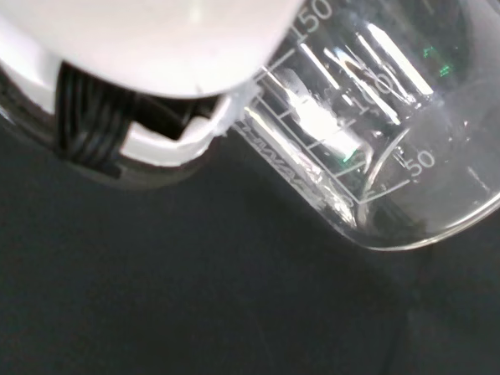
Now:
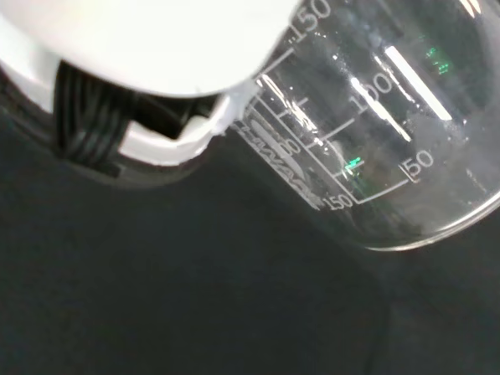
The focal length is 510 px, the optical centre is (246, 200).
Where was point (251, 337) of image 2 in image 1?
[258, 343]
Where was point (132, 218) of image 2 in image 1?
[131, 217]
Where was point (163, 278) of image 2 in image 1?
[164, 280]
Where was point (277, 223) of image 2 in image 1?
[285, 223]
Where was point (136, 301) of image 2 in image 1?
[136, 305]
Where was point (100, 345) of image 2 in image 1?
[98, 350]
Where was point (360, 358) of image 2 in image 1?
[376, 365]
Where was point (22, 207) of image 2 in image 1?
[15, 206]
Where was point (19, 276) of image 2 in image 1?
[12, 278]
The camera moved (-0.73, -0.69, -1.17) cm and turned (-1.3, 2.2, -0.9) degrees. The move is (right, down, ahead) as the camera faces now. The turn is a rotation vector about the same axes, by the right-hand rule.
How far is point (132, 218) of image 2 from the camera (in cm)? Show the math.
Match in image 1: (131, 217)
Lens distortion: small
Corrected for the turn = (131, 217) rotated by (1.3, -2.2, 0.9) degrees = (110, 204)
Shift in x = 110 - 132 = -22 px
Pixels from centre = 110 - 246 = -136 px
Depth = (focal length * move right - pixels from centre * move ahead) / shift = (510 * (-0.73) - (-136) * (-1.17)) / (-22) = (-372.3 - 159.12) / (-22) = -531.42 / (-22) = 24.2 cm
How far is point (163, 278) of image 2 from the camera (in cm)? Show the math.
Match in image 1: (164, 280)
Lens distortion: small
Corrected for the turn = (164, 280) rotated by (1.3, -2.2, 0.9) degrees = (143, 267)
Shift in x = 143 - 163 = -20 px
Pixels from centre = 143 - 246 = -103 px
Depth = (focal length * move right - pixels from centre * move ahead) / shift = (510 * (-0.73) - (-103) * (-1.17)) / (-20) = (-372.3 - 120.51) / (-20) = -492.81 / (-20) = 24.6 cm
